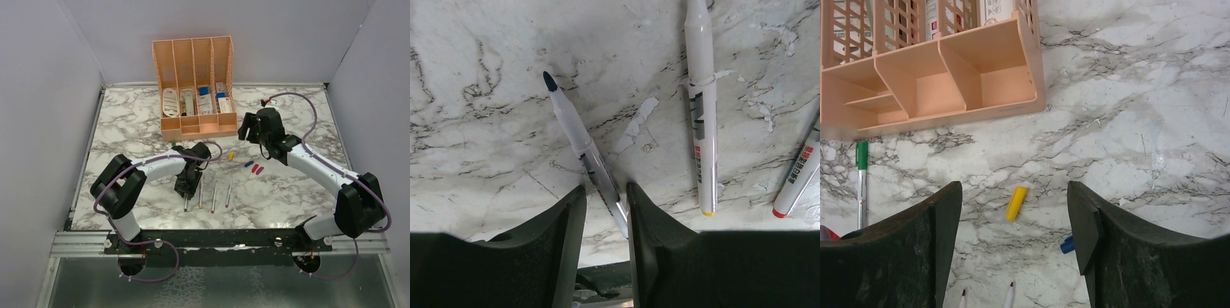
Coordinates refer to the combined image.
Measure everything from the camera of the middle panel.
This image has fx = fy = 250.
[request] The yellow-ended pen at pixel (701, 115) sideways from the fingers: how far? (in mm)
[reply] Right: 40 millimeters.
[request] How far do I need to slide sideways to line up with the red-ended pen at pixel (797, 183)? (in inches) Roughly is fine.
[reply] Right: 4 inches.
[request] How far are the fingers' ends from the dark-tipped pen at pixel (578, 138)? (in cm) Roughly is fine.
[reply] 5 centimeters.
